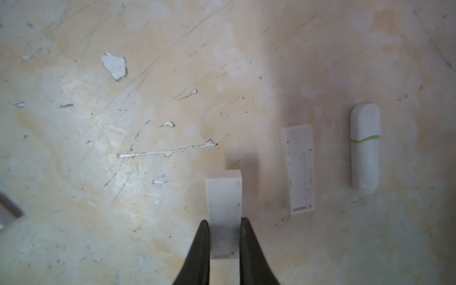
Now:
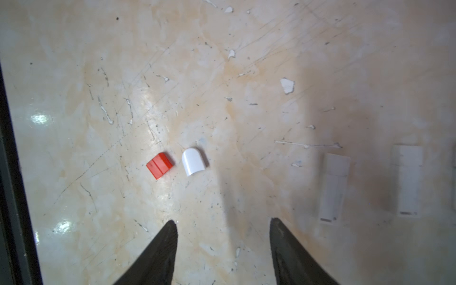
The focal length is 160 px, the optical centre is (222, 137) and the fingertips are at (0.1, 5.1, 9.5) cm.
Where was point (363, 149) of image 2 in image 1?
[245, 140]
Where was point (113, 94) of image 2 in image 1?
out of view
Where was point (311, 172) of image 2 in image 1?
[182, 186]
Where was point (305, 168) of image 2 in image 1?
[173, 182]
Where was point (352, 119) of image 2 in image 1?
[224, 102]
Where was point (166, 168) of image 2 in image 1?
out of view
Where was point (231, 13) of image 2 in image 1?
out of view
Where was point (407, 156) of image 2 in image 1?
[294, 142]
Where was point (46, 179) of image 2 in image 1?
out of view
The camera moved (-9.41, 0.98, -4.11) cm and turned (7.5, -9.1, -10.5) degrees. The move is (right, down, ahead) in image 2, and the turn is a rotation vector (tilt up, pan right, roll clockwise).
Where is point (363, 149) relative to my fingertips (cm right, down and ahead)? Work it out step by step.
In image 1: (245, 140)
Lens distortion: small
With the camera's turn undone = (245, 140) rotated by (-7.5, 9.1, 10.5) degrees = (269, 168)
Parallax in x = 269 − 363 = -94 px
Pixels from centre = 269 − 222 = 47 px
Depth = (focal length × move right − pixels from centre × move ahead) ÷ parallax = (160 × (-9.41) − 47 × (-4.11)) ÷ (-94) = (-1505.6 − (-193.17)) ÷ (-94) = -1312.43 ÷ (-94) = 14.0 cm
Right of the camera ≈ 12.4 cm
Down from the camera ≈ 0.9 cm
Offset = (right, down, depth) − fingertips = (12.4, 0.9, 14.0) − (0.1, 5.1, 9.5) = (12.3, -4.2, 4.5) cm
Between the fingers? no
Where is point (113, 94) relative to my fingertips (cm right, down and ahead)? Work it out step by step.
In image 1: out of view, so can't triangulate
Estimated depth ≈ 14.6 cm
Right of the camera ≈ -10.0 cm
Down from the camera ≈ -3.7 cm
Offset = (right, down, depth) − fingertips = (-10.0, -3.7, 14.6) − (0.1, 5.1, 9.5) = (-10.1, -8.8, 5.1) cm
Between the fingers? no
